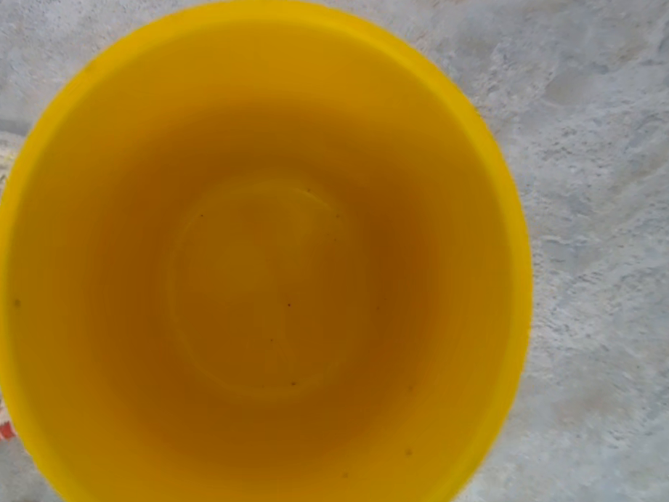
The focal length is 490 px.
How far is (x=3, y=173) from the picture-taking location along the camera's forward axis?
16.1 centimetres

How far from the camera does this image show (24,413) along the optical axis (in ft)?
0.215

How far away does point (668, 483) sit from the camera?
0.604 ft

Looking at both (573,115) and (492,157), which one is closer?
(492,157)

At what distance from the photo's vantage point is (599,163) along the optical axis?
0.191 metres

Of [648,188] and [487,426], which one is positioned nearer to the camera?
[487,426]

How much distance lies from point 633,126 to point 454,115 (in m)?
0.147

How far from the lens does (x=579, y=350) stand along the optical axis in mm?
185

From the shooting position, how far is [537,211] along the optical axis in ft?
0.615

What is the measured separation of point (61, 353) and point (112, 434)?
1.7cm

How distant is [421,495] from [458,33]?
0.161 m

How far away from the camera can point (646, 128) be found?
19.4 centimetres

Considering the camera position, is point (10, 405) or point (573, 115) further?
point (573, 115)

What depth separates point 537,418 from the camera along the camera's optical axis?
181mm

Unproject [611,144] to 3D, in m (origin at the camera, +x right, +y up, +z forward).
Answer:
(0.095, 0.034, 0.192)

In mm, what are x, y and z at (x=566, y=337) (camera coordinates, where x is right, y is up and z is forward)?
(79, -29, 185)

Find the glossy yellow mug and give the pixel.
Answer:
[258, 273]

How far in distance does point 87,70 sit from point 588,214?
0.173 m
